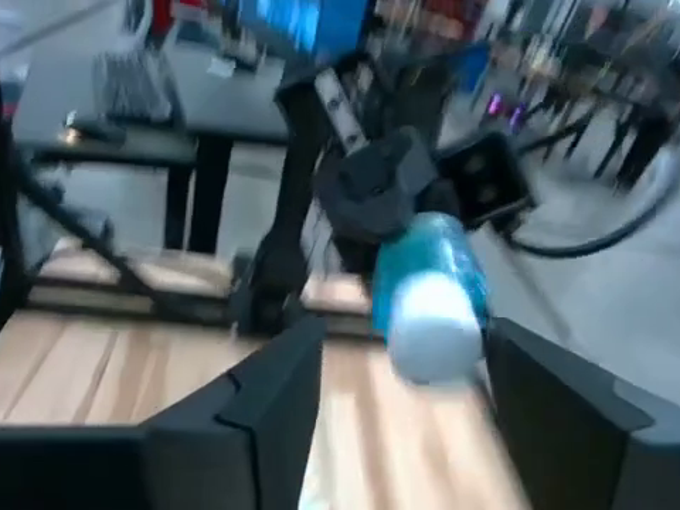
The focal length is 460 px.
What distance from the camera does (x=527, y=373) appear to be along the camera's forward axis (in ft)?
0.269

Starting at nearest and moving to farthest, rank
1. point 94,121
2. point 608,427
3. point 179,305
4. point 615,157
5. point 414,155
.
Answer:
point 608,427, point 414,155, point 179,305, point 94,121, point 615,157

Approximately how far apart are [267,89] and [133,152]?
0.474 meters

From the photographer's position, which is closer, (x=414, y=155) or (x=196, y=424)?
(x=196, y=424)

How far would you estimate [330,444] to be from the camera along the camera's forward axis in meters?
0.634

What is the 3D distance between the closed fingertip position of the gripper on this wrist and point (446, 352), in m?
0.012

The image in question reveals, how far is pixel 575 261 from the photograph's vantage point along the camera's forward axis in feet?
11.212

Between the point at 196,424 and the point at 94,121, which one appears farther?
the point at 94,121

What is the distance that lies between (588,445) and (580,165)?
232.84 inches

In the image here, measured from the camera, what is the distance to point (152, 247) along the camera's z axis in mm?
2228

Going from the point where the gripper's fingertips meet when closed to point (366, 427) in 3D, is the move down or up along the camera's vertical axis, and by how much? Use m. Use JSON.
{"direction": "down", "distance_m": 0.233}

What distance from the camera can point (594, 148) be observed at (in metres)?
5.226

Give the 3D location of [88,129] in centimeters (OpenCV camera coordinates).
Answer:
(-52.5, -26.2, 98.4)

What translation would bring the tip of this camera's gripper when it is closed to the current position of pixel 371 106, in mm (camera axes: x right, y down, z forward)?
(2, -101, 145)

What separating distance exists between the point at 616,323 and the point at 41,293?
3.119 m

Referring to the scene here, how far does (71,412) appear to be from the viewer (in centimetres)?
57.9

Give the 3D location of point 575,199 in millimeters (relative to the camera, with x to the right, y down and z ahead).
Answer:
(2359, -560, 4479)

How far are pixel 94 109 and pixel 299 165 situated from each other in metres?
0.734

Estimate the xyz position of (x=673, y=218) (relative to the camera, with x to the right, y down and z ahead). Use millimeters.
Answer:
(3689, -400, 4883)

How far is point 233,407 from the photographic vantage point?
0.065 metres

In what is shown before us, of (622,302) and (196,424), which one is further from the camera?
(622,302)

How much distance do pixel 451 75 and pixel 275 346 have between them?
0.277 metres

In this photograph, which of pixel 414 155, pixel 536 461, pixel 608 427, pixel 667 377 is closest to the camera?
pixel 608 427

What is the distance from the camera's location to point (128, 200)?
8.141 feet

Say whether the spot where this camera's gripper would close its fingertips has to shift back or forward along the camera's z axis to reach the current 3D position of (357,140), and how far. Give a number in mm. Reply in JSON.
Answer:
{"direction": "forward", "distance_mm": 137}

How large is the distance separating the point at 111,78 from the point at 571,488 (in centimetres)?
139.9

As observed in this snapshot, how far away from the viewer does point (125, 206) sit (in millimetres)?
2442
